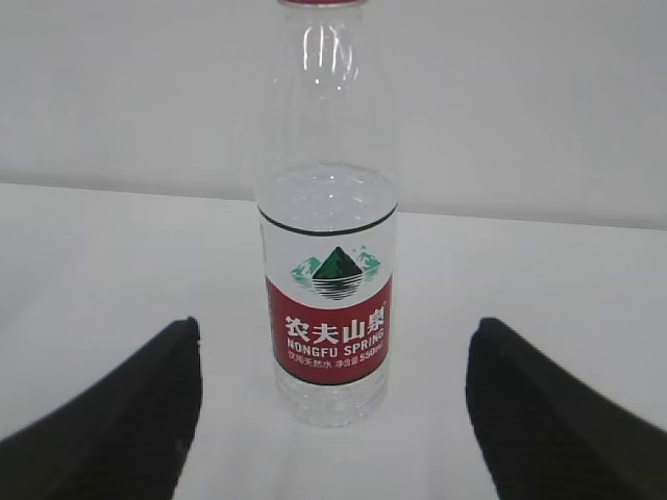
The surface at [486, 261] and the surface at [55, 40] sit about 0.401 m from each other.
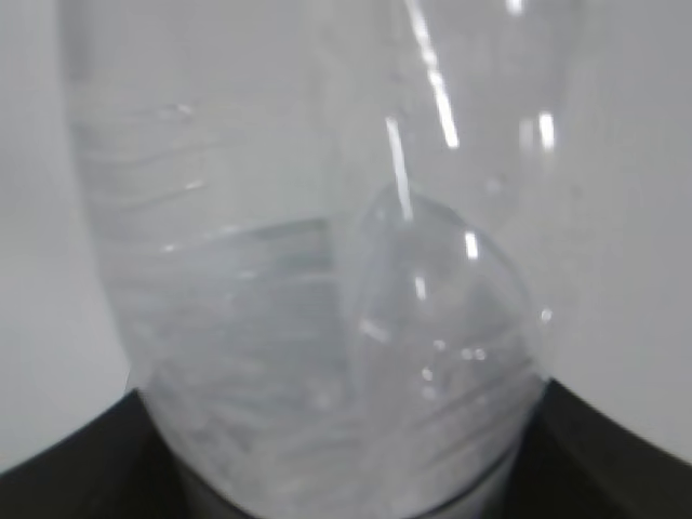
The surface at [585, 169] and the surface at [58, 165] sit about 0.386 m from each other.
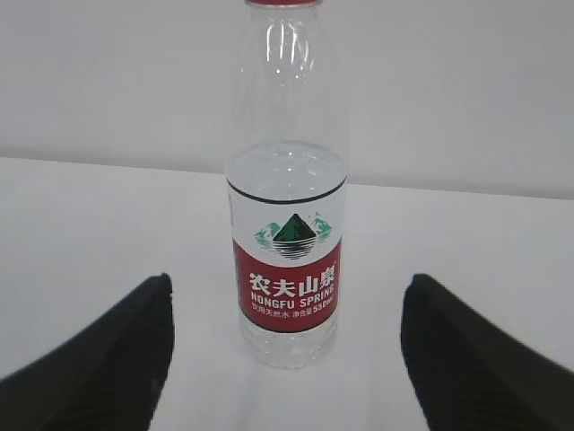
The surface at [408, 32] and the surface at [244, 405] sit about 0.321 m from each other.
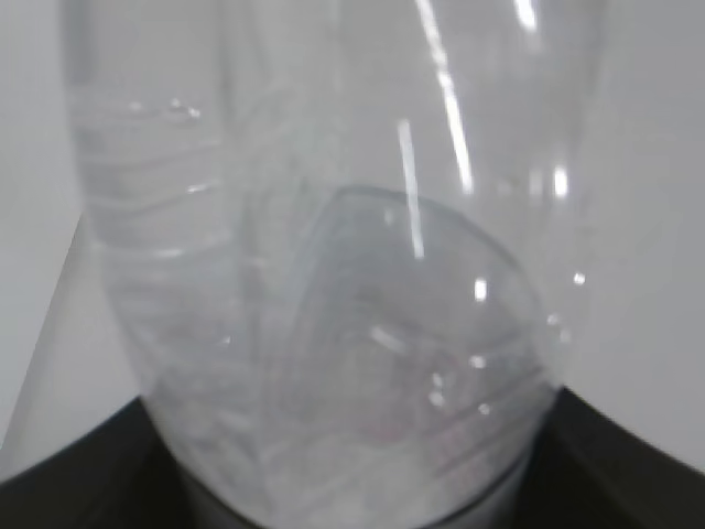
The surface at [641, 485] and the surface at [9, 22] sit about 0.498 m from each other.
